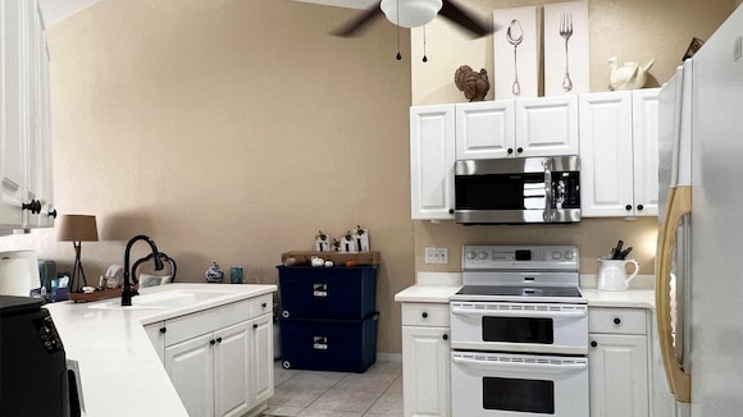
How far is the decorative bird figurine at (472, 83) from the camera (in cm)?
355.9
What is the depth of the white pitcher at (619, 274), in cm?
328.7
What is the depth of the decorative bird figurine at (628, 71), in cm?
331.1
